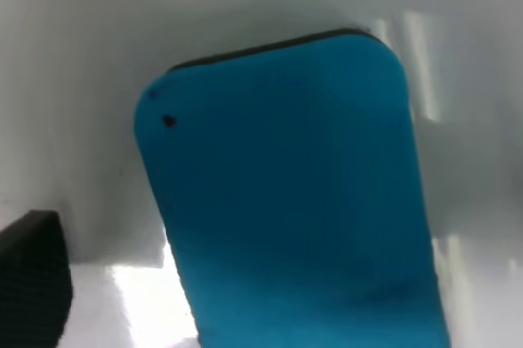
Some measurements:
Tell me the end-effector-frame translation to the eraser.
Answer:
8 millimeters left, 19 millimeters up, 2 millimeters back.
